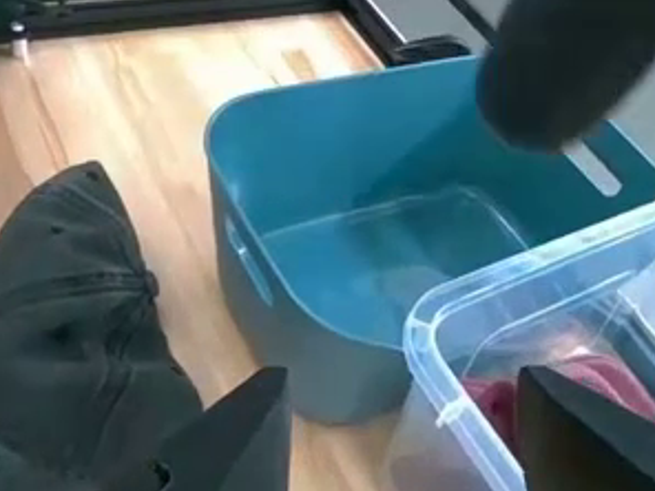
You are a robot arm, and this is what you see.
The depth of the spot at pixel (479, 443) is 272mm.
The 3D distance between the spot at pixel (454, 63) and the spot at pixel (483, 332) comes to 231mm.
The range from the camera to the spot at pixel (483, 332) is 350mm.
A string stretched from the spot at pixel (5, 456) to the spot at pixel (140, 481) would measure 328mm.
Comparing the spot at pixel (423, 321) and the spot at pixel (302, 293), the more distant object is the spot at pixel (302, 293).
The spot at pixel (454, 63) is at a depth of 505mm.
